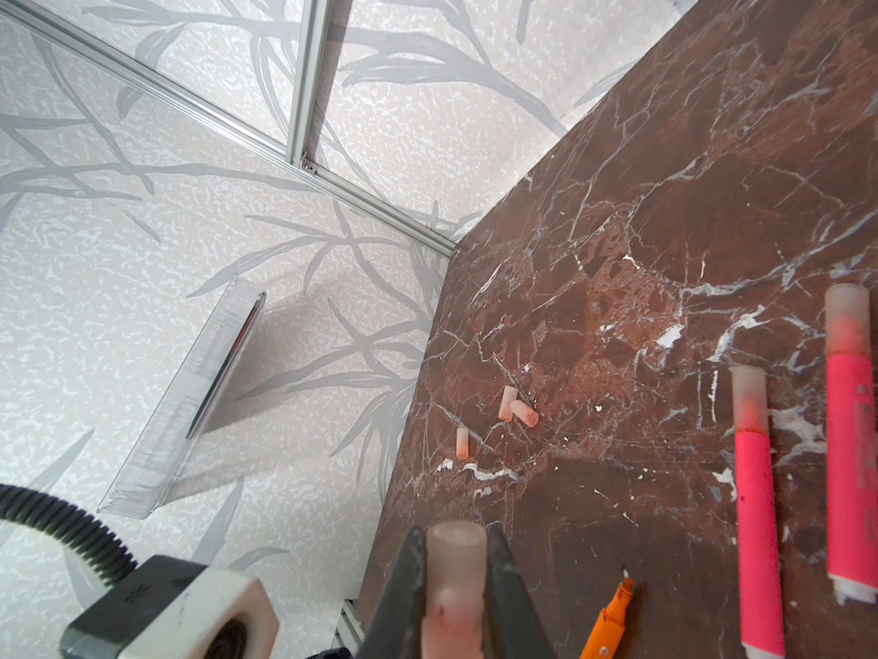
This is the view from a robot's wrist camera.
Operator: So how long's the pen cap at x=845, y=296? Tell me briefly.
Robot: About 34 millimetres.
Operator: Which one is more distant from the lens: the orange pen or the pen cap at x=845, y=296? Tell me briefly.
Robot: The farther one is the orange pen.
